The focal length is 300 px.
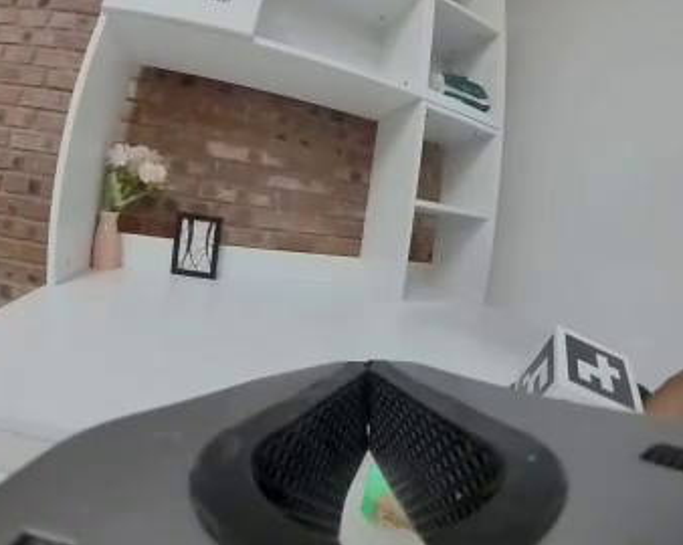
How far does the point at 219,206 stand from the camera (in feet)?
2.722

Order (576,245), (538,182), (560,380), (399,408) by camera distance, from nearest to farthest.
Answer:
(399,408) → (560,380) → (576,245) → (538,182)

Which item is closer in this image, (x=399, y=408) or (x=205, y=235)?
(x=399, y=408)

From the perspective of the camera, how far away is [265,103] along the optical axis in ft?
2.635

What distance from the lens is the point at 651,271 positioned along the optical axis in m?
0.631

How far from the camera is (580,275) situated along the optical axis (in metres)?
0.833

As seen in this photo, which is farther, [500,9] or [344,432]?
[500,9]

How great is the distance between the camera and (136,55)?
55.9 cm

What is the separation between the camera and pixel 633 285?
2.236 ft

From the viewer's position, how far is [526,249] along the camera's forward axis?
3.352 ft

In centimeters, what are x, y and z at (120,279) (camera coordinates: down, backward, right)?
(3.3, -59.8, -47.4)

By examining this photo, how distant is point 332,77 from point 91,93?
515 mm

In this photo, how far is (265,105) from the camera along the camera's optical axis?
2.640 feet

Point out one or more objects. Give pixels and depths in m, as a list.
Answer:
- desk (184, 336): 0.417 m

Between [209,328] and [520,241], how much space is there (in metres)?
1.070

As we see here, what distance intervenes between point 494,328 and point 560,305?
1.587ft

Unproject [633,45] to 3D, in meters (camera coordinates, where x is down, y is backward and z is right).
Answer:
(-0.679, -0.546, 0.940)

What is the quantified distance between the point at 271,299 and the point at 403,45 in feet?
2.496
